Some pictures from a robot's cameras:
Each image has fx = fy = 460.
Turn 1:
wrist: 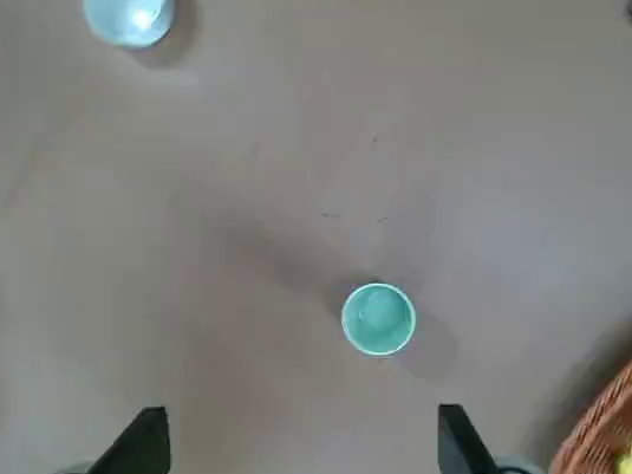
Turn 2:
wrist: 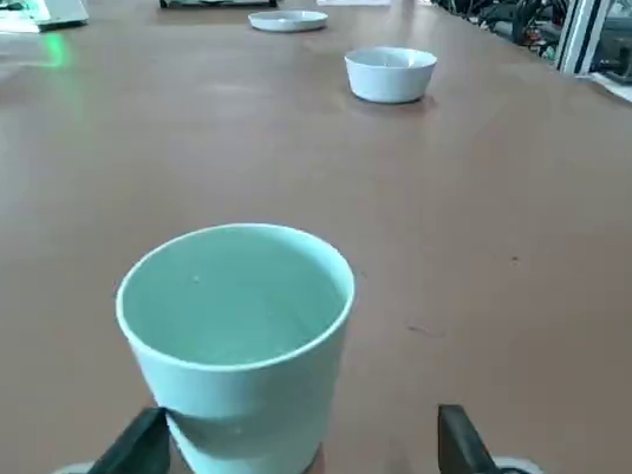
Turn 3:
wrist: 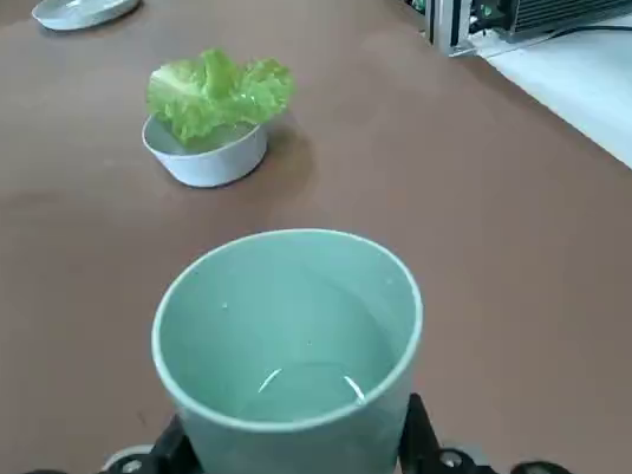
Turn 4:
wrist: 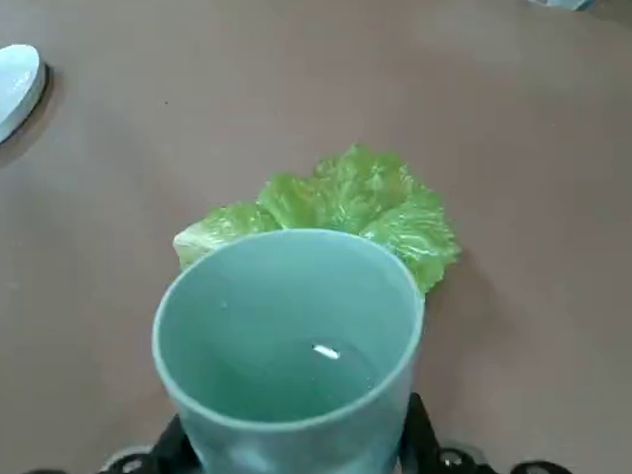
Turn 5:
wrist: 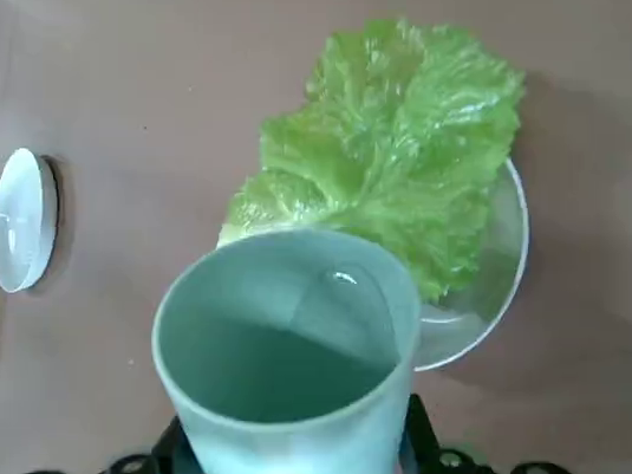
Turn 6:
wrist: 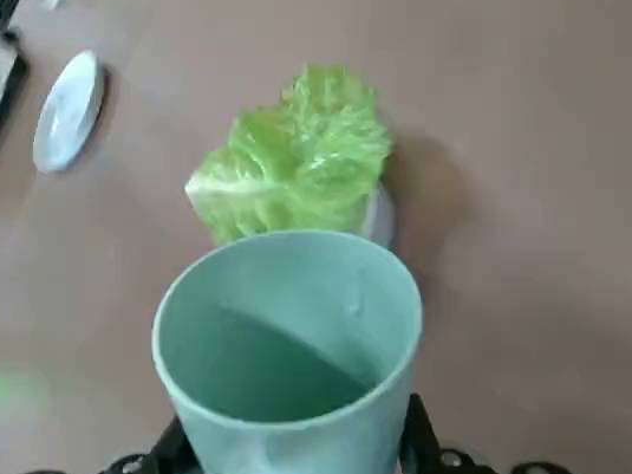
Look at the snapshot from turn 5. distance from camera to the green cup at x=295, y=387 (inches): 6.1
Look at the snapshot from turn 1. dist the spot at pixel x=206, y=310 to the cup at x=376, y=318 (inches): 9.1
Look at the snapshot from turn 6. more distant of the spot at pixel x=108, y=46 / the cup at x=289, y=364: spot at pixel x=108, y=46
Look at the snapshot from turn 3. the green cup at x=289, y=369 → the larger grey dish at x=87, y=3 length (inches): 36.0
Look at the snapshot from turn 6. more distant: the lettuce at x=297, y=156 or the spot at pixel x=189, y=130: spot at pixel x=189, y=130
